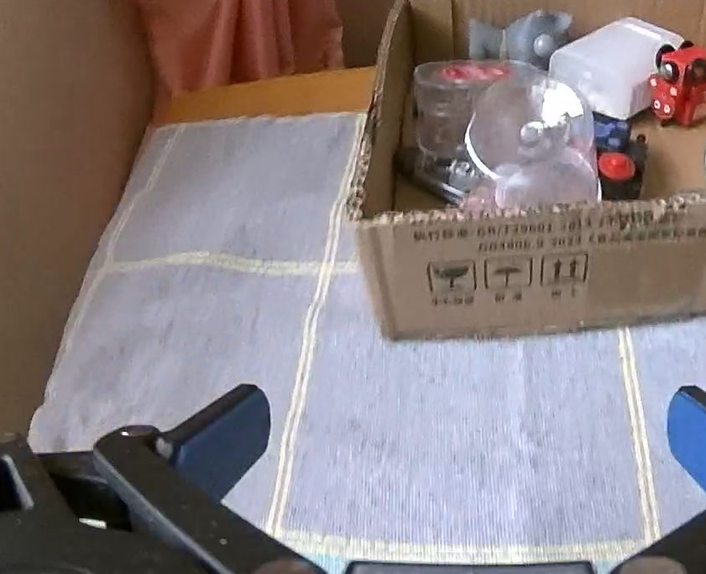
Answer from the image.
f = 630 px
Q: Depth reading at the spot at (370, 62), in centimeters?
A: 103.4
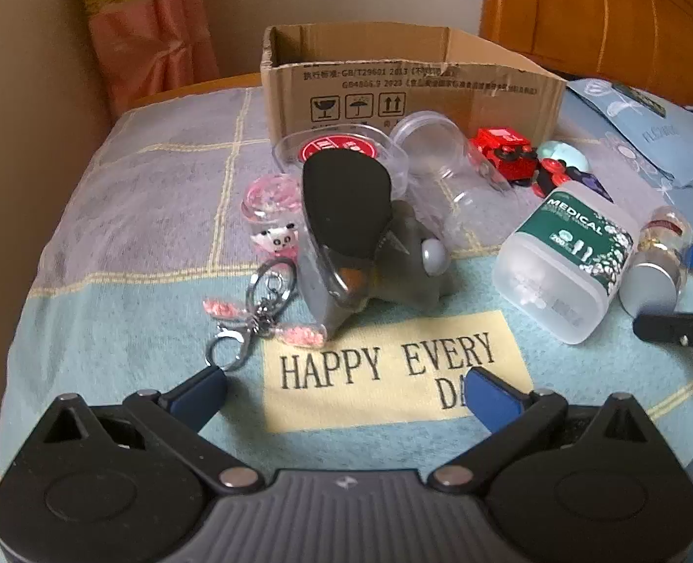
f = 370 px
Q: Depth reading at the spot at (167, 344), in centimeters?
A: 16.1
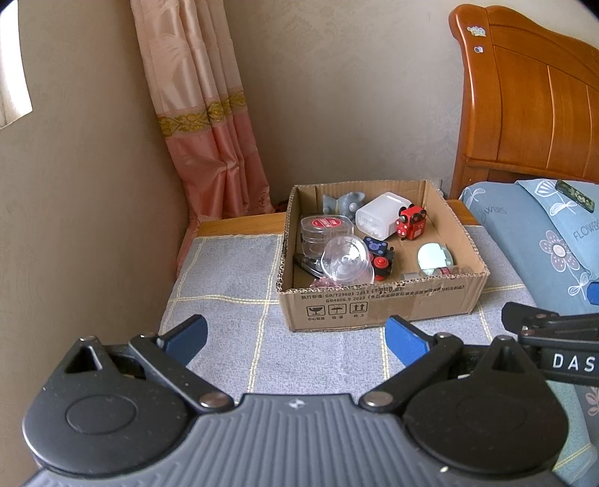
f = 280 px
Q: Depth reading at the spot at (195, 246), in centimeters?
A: 49.4
